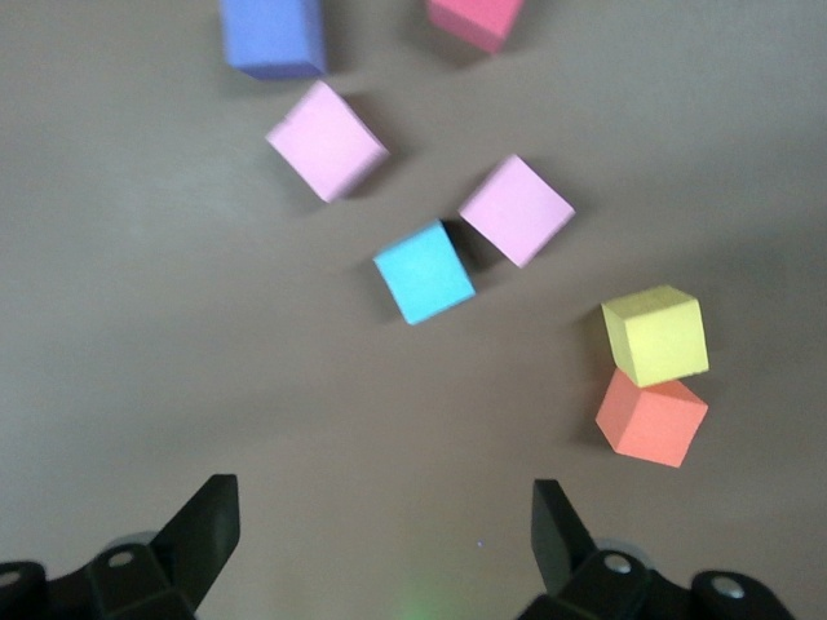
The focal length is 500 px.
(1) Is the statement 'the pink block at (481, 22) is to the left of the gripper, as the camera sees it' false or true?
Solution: False
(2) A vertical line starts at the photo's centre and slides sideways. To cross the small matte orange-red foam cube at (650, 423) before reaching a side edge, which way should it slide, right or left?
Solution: Right
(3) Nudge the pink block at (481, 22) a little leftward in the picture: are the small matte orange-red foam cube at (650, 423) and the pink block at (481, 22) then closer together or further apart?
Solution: Further apart
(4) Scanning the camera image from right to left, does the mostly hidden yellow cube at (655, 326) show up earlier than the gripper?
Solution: Yes
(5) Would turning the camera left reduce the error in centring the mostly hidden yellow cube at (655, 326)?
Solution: No
